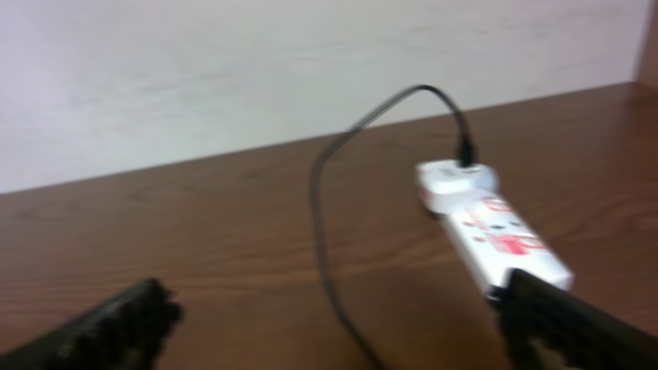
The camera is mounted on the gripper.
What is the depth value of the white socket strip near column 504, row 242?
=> approximately 28.6 cm
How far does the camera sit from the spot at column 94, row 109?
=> approximately 57.0 cm
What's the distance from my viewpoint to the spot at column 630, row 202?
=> approximately 34.0 cm
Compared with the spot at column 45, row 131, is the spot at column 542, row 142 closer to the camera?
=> yes
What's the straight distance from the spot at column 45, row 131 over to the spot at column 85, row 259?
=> approximately 32.1 cm
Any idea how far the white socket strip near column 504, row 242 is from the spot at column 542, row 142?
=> approximately 25.2 cm
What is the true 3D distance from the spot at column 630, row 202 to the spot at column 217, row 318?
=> approximately 42.6 cm
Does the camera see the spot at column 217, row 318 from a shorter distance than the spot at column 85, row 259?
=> yes
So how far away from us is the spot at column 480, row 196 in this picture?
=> approximately 32.9 cm
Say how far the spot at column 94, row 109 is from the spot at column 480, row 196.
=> approximately 61.9 cm
